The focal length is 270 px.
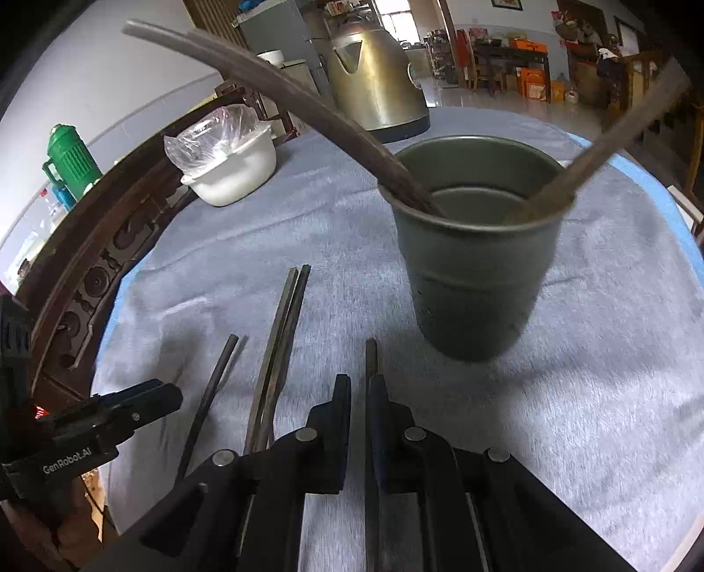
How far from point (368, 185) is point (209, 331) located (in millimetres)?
233

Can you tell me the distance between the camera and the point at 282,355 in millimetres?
181

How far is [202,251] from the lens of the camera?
1.066 feet

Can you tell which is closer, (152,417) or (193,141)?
(152,417)

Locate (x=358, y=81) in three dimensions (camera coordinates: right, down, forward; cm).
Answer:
(0.3, -33.4, 29.0)

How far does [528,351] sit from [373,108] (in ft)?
1.255

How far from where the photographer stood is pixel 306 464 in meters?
0.071

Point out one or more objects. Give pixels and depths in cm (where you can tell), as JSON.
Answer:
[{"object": "green flask", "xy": [70, 158]}, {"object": "carved dark wooden rail", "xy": [88, 273]}, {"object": "grey metal utensil holder", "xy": [475, 273], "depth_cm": 8.7}]

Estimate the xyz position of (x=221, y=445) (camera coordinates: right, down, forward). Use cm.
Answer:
(-9.5, 9.4, 15.6)

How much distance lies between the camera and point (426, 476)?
6.1 cm

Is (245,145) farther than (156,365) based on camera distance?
Yes

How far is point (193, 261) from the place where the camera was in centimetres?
32.0

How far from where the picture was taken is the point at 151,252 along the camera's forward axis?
0.408 metres

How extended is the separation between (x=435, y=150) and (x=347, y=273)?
0.403 feet

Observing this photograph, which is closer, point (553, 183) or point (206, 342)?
point (553, 183)

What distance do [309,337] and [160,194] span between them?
21.90 inches

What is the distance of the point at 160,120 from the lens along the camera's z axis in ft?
3.328

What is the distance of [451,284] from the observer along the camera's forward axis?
9.8 centimetres
